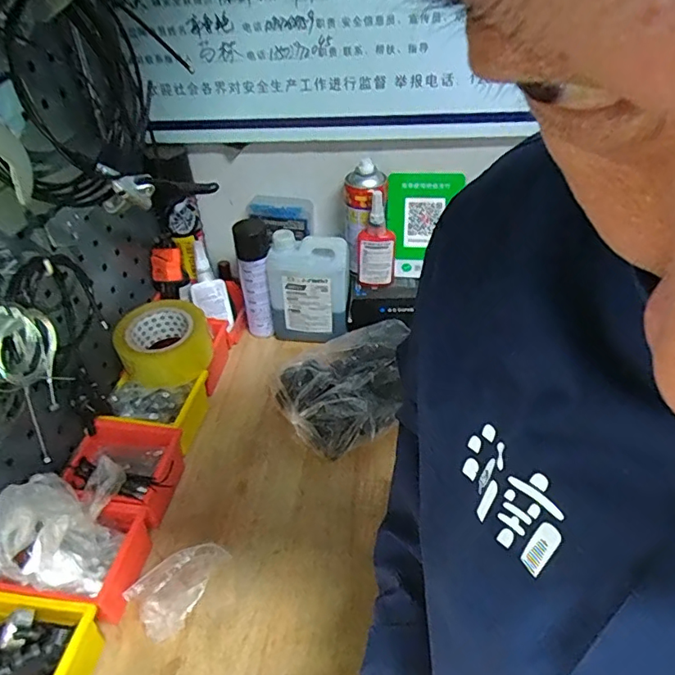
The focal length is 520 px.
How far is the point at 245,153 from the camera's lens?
78.1 cm

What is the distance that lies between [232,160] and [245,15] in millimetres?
200

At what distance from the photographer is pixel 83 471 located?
650 mm

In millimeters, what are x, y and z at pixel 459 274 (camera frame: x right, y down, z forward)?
(67, -35, 287)

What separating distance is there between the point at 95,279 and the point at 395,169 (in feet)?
1.45

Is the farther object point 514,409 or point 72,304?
point 72,304

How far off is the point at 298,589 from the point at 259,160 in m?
0.60

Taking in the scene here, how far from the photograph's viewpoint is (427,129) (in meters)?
0.72

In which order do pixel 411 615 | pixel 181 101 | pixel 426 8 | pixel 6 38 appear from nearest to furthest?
pixel 411 615
pixel 6 38
pixel 426 8
pixel 181 101

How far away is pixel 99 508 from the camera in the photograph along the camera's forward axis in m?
0.54

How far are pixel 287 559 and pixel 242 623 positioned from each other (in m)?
0.08

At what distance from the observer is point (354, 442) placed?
68.5 centimetres

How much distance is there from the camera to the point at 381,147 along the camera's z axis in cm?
73.5

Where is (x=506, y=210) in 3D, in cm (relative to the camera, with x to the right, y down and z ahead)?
(8.8, -6.7, 27.4)

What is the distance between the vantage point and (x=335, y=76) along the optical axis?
68.1cm

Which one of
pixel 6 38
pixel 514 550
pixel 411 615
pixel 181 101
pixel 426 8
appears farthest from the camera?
pixel 181 101

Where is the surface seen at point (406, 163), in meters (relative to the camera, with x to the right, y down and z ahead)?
(0.099, -0.248, 0.747)

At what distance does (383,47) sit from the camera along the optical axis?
2.146 ft

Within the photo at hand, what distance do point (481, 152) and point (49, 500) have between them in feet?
2.21

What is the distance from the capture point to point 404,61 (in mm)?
661

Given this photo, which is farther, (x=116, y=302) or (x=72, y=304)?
(x=116, y=302)

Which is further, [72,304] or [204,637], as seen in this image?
[72,304]
